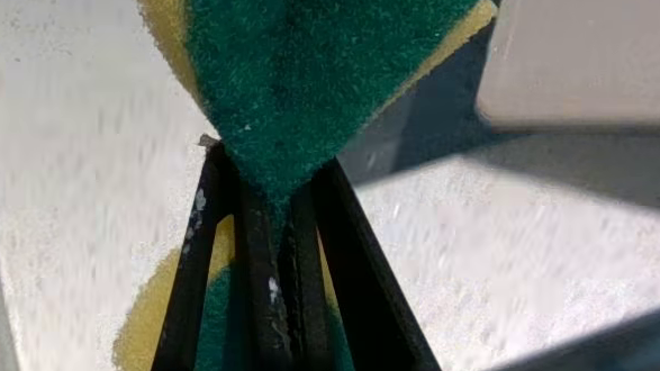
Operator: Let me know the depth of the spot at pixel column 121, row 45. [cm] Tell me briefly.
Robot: Maybe 39.3 centimeters.
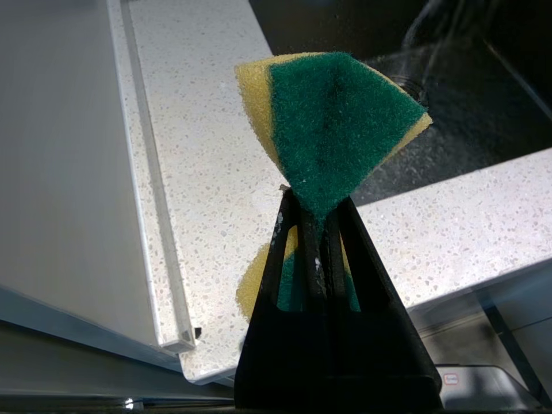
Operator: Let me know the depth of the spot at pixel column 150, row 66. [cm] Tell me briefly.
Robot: Maybe 46.1 centimeters.
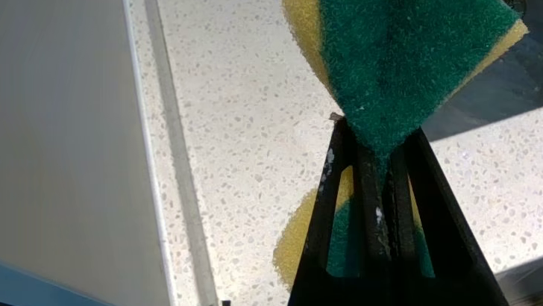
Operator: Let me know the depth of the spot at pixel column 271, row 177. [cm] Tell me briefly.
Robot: Maybe 34.5 centimeters.
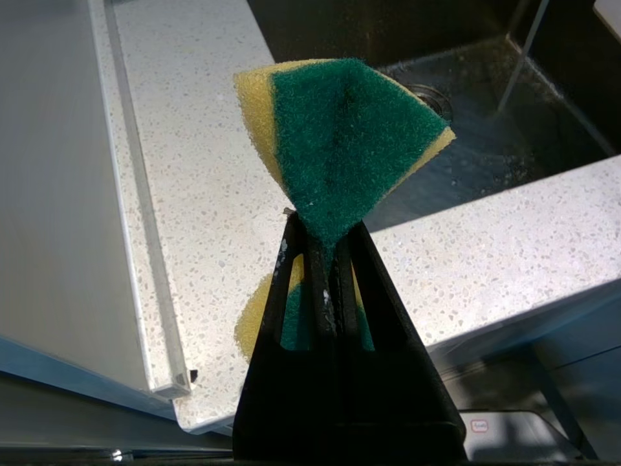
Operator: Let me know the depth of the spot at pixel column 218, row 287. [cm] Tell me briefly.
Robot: Maybe 33.0 centimeters.
